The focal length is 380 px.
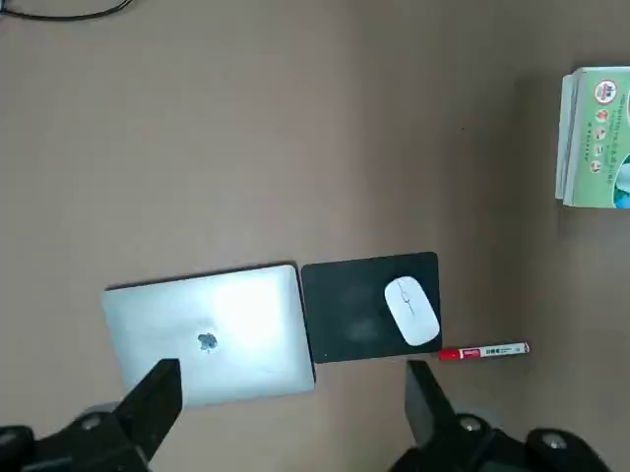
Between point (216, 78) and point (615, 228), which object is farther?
point (615, 228)

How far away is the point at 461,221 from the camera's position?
0.568 metres

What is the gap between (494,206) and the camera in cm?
56.4

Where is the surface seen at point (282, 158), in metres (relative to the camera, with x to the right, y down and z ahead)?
(-0.050, -0.120, 0.553)

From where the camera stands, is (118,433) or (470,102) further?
(470,102)

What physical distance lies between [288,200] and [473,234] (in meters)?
0.281

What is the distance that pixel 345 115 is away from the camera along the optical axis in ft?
1.779

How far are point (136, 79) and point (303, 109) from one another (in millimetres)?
240

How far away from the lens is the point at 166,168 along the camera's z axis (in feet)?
1.826

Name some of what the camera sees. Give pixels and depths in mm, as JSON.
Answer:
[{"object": "white rounded mouse", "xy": [411, 308], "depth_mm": 567}, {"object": "red marker", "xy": [483, 350], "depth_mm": 595}, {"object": "flat silver-grey laptop", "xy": [207, 331], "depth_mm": 590}]

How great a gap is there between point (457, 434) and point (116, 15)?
25.13 inches

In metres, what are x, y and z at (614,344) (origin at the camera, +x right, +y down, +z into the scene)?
(0.473, 0.164, 0.601)

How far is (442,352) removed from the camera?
0.601 meters

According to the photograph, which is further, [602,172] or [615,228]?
[615,228]

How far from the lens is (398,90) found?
0.536 meters

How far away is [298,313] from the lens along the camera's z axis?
0.585 m

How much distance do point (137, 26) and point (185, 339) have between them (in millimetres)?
459

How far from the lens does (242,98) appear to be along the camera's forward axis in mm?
539
